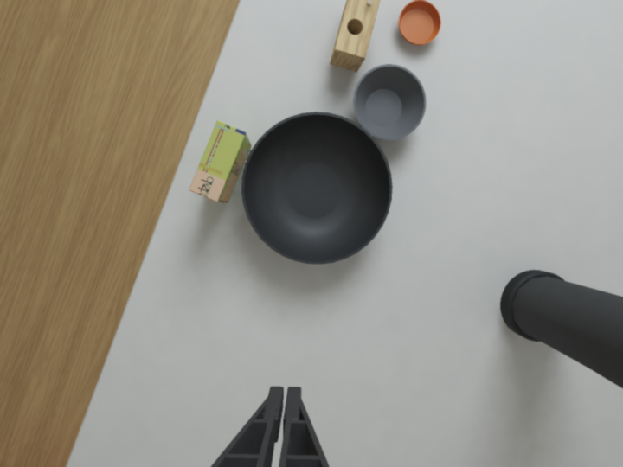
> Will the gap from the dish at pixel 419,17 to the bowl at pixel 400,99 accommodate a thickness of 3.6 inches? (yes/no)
No.
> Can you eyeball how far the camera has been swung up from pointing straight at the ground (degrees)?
6°.
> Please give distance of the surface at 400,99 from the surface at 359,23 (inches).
3.9 inches.
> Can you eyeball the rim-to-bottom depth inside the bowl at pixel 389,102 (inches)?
1.1 inches.
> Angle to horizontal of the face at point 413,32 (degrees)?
0°.
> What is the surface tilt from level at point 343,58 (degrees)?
90°.
